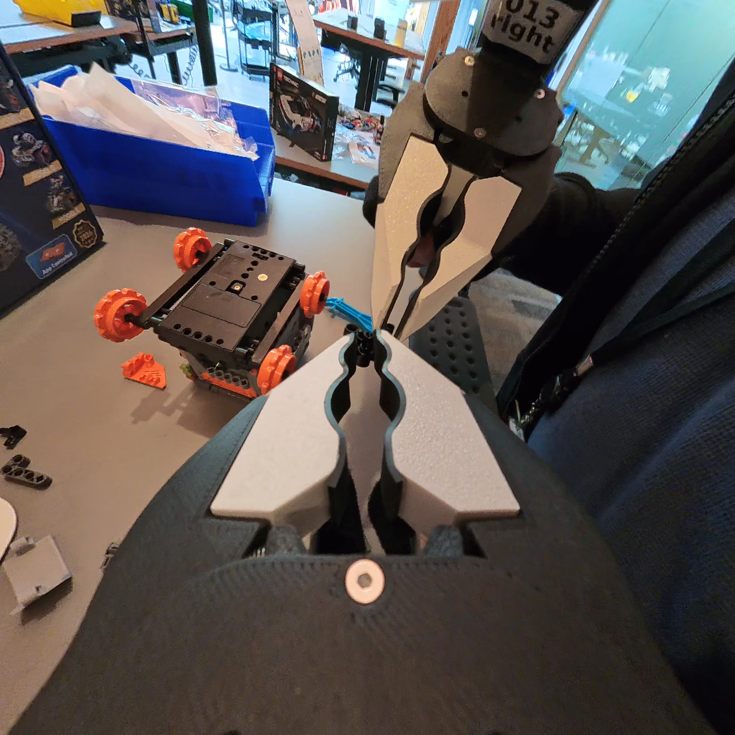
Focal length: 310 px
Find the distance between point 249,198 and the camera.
The camera is 0.441 metres from point 249,198.
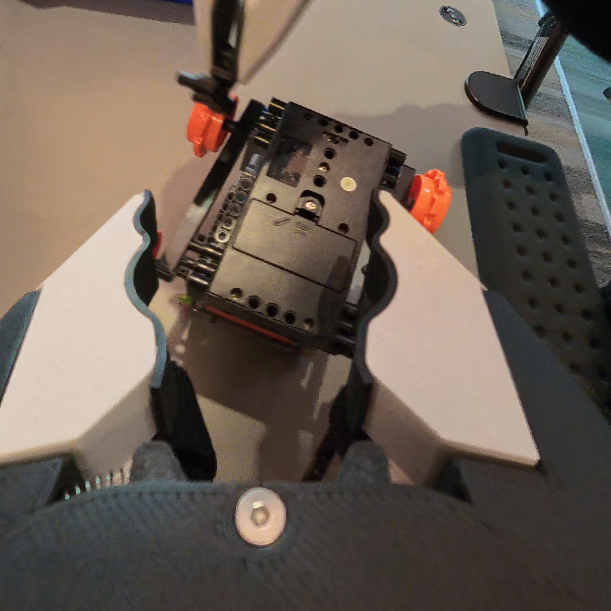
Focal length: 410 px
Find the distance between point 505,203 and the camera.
The camera is 0.349 metres from point 505,203.
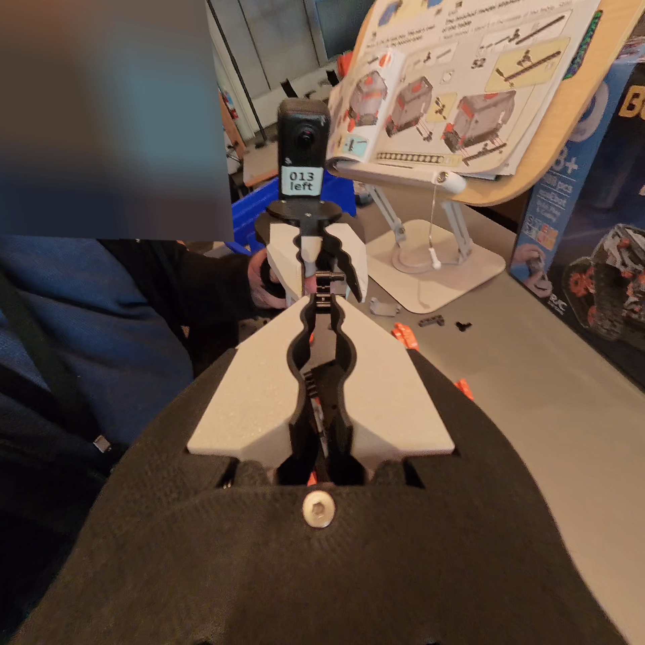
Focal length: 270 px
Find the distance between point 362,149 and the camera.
The camera is 0.359 metres from point 362,149.
